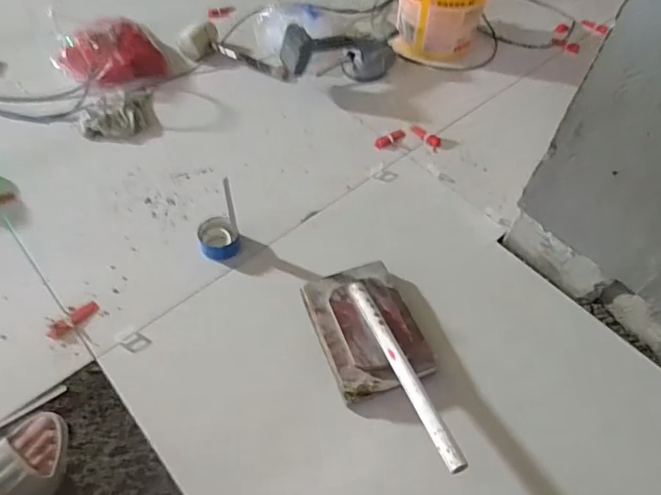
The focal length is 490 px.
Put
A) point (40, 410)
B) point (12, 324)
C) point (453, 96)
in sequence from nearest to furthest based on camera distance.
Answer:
point (40, 410)
point (12, 324)
point (453, 96)

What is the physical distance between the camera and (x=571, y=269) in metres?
0.88

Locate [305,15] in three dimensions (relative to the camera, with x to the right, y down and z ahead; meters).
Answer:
(-0.065, -0.611, 1.290)

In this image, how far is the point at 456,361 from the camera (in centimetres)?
81.6

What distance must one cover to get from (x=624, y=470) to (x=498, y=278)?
34.9 centimetres

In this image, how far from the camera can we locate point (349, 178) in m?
1.07

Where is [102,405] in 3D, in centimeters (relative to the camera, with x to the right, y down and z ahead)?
(-36.2, 25.1, 77.9)

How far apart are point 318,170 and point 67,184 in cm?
54.0

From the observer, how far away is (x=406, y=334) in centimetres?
78.6

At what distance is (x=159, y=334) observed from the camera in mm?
844

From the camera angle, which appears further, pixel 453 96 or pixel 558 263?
pixel 453 96

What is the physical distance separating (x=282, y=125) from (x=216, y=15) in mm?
527

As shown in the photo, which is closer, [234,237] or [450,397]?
[450,397]

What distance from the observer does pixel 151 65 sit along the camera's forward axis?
124.6cm

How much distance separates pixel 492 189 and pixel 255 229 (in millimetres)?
515

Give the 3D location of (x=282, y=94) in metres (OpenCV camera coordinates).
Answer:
(-0.119, -0.380, 1.216)

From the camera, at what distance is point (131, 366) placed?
31.86 inches

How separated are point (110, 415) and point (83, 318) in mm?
188

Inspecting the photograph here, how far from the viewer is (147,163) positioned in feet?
3.58

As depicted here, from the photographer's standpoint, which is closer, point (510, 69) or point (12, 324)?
point (12, 324)

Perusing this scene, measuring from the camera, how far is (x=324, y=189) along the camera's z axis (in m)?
1.06

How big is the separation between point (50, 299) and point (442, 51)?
1101 millimetres

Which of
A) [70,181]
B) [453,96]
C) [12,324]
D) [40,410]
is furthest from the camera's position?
[453,96]
